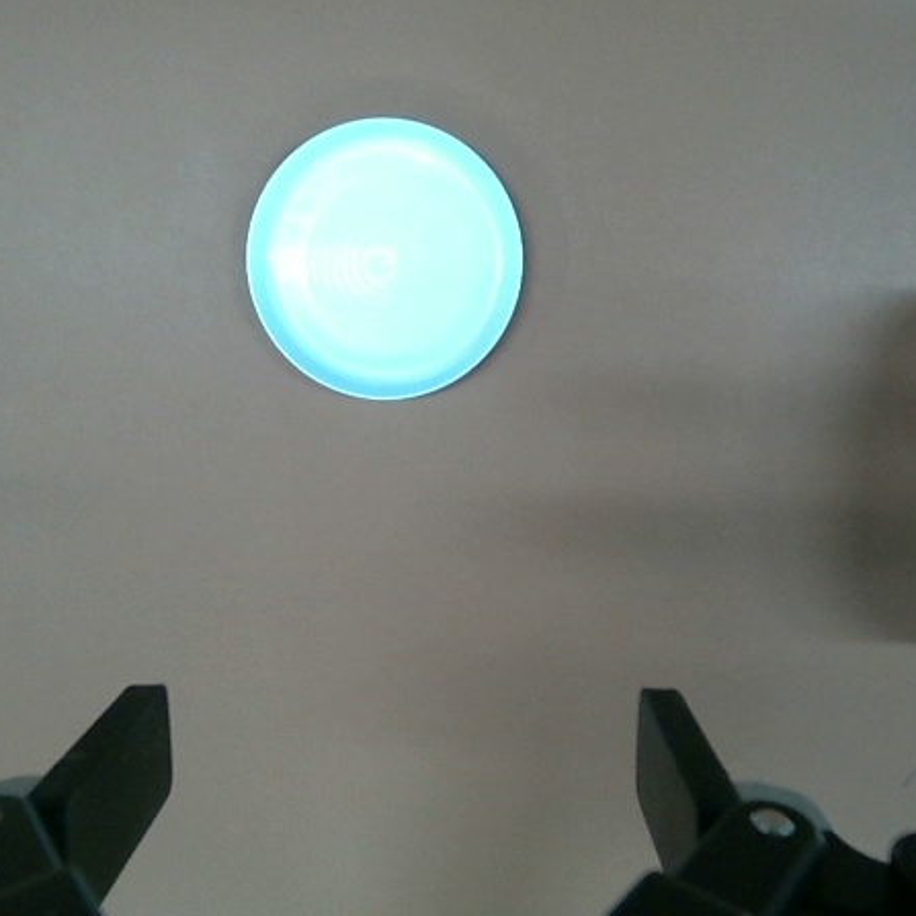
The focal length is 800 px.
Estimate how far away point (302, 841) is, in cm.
61.3
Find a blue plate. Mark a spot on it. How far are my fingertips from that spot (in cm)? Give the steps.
Where the fingertips would meet: at (403, 733), depth: about 16.4 cm
Blue plate: at (386, 257), depth: about 54.2 cm
Forward = object depth - fingertip depth = 54.2 - 16.4 = 37.8 cm
Right of the fingertips: about -3.5 cm
Down from the fingertips: about -18.2 cm
Straight-line distance = sqrt(forward^2 + right^2 + down^2) = sqrt(37.8^2 + (-3.5)^2 + (-18.2)^2) = 42.1 cm
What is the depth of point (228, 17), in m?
0.529
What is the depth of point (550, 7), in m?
0.524
